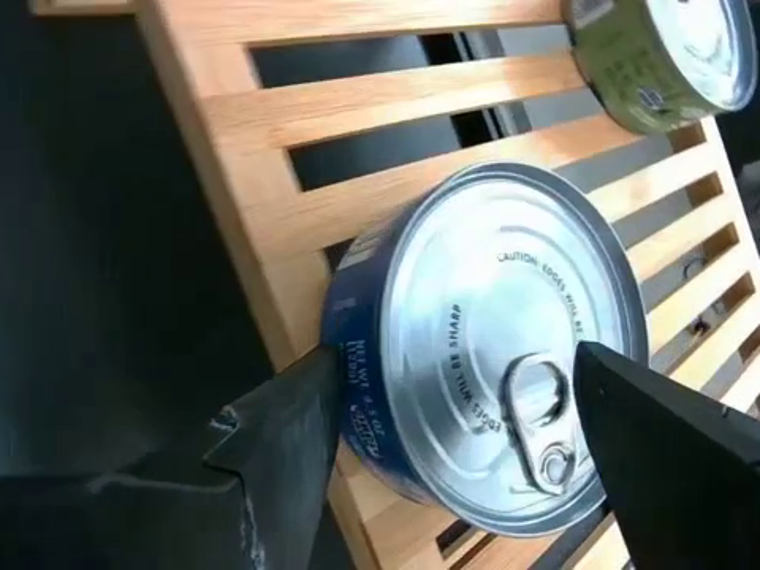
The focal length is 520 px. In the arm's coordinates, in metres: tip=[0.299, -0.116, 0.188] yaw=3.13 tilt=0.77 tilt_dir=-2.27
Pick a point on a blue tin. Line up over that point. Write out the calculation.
Blue tin: pixel (482, 342)
Spot straight below the gripper: (454, 373)
Error right in the image ≈ 0.008 m
Error up in the image ≈ 0.007 m
Image right, in the arm's axes = (cos(yaw), sin(yaw)) = (cos(3.13), sin(3.13)) = (-1.000, 0.012)
Image up, in the arm's axes = (-sin(yaw), cos(yaw)) = (-0.012, -1.000)
Move = error right × image right + error up × image up = 0.008 × (-1.000, 0.012) + 0.007 × (-0.012, -1.000) = (-0.008, -0.007) m
New position = tip + move = (0.299, -0.116) + (-0.008, -0.007) = (0.291, -0.123) m
Length of the move = √((-0.008)² + (-0.007)²) = 0.011 m
Lined up before the move (within 0.02 m)? 0.011 < 0.02, so yes
